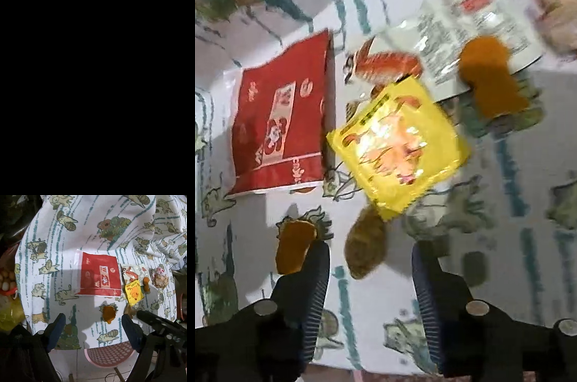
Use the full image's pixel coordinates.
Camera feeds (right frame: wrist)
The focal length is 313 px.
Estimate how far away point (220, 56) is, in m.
0.232
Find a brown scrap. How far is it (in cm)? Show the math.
Pixel: (365, 245)
Endpoints: (365, 206), (365, 276)
Size in the image = 276 - 206 = 70 px
Physical size: about 3.8 cm
Distance from the camera = focal length * physical size / size in the image = 313 * 3.8 / 70 = 17.0 cm
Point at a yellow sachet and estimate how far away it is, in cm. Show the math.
Pixel: (398, 149)
Endpoints: (354, 179), (444, 111)
Size in the image = sqrt((444 - 354)^2 + (179 - 111)^2) = 113 px
Physical size: about 6.0 cm
Distance from the camera = focal length * physical size / size in the image = 313 * 6.0 / 113 = 16.6 cm
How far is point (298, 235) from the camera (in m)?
0.189
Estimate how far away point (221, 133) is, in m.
0.254
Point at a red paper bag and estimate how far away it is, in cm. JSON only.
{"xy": [281, 121], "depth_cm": 20.6}
